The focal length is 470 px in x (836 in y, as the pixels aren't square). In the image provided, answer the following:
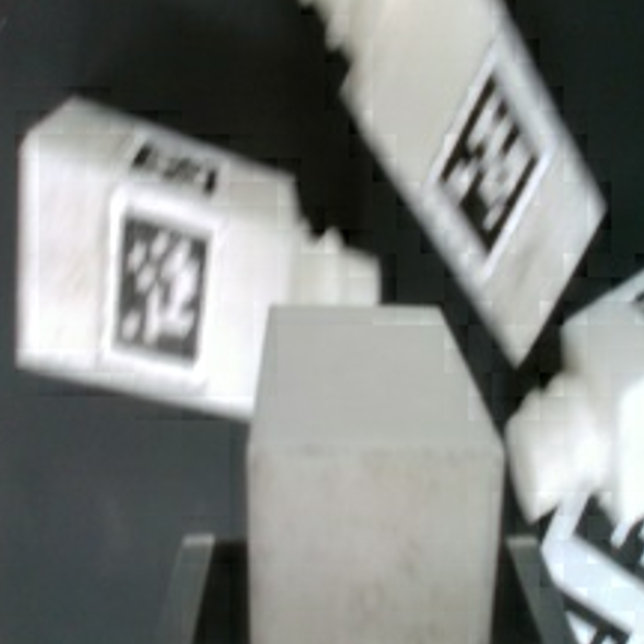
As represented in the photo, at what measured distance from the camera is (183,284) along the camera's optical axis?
0.12 meters

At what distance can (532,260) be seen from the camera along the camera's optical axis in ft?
0.42

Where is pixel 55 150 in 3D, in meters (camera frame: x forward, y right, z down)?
(0.106, -0.059, -0.021)

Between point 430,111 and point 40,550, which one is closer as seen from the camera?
point 430,111

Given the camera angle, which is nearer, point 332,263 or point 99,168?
point 99,168

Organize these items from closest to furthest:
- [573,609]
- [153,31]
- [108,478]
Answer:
[153,31]
[108,478]
[573,609]

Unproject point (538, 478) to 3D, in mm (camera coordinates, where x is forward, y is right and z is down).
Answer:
(150, 69, 28)

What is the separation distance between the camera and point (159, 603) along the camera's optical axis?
0.17 meters

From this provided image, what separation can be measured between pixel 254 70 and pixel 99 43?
0.04 meters

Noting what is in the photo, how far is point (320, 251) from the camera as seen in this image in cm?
13.1

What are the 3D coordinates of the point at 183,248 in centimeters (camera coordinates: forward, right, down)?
(11.5, -3.4, -1.0)

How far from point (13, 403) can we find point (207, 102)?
81mm

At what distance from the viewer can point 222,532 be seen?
0.17m

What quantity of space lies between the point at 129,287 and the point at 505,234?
0.315 ft

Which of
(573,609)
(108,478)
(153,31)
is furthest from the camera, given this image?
(573,609)

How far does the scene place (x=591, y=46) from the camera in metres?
0.15

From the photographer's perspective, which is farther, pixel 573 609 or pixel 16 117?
pixel 573 609

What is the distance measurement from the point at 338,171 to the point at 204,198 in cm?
4.6

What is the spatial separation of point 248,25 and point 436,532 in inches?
3.98

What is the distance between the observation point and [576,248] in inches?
5.07

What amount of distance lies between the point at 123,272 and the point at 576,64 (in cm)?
13.7

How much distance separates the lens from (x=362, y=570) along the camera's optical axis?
0.207ft

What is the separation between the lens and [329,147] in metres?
0.14
